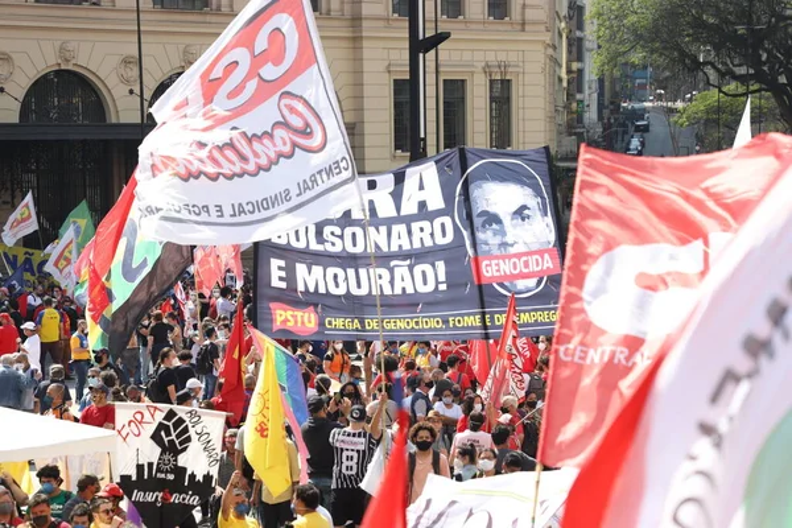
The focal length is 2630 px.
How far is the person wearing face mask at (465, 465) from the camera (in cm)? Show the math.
Edge pixels: (465, 444), (465, 480)
Physical size: about 23.9 cm
Size in the image = 480 - 444 = 36 px
Distance = focal length * physical size / size in the image = 2630 * 23.9 / 36 = 1746.0 cm
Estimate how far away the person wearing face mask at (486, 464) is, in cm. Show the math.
Edge pixels: (487, 448), (487, 477)
Physical size: about 18.2 cm
Size in the image = 477 - 448 = 29 px
Distance = focal length * physical size / size in the image = 2630 * 18.2 / 29 = 1650.6 cm
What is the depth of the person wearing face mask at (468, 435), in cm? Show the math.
Edge pixels: (449, 458), (492, 439)
Physical size: about 32.4 cm
Size in the image = sqrt((492 - 449)^2 + (458 - 439)^2) = 47 px
Distance = focal length * physical size / size in the image = 2630 * 32.4 / 47 = 1813.0 cm
